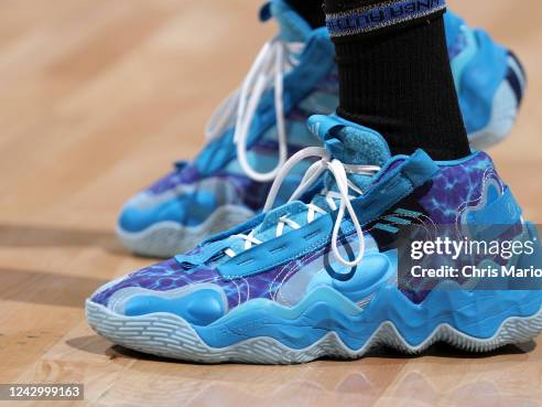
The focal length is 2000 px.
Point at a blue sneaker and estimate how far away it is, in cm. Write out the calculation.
Pixel: (340, 267)
Endpoints: (86, 310), (535, 231)
Size in the image = √((535 - 86)² + (310 - 231)²) = 456 px
Real size ≈ 29.8 cm
Distance = focal length × real size / size in the image = 2000 × 29.8 / 456 = 130.7 cm
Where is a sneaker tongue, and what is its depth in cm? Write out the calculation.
Pixel: (342, 150)
Endpoints: (236, 252), (372, 130)
Size in the image = √((372 - 236)² + (252 - 130)²) = 183 px
Real size ≈ 12.0 cm
Distance = focal length × real size / size in the image = 2000 × 12.0 / 183 = 131.1 cm
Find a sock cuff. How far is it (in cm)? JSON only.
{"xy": [385, 2], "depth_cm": 129.0}
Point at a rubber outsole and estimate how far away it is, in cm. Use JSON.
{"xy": [274, 352], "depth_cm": 130.6}
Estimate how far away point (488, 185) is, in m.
1.317
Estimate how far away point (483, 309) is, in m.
1.314
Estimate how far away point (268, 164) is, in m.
1.532
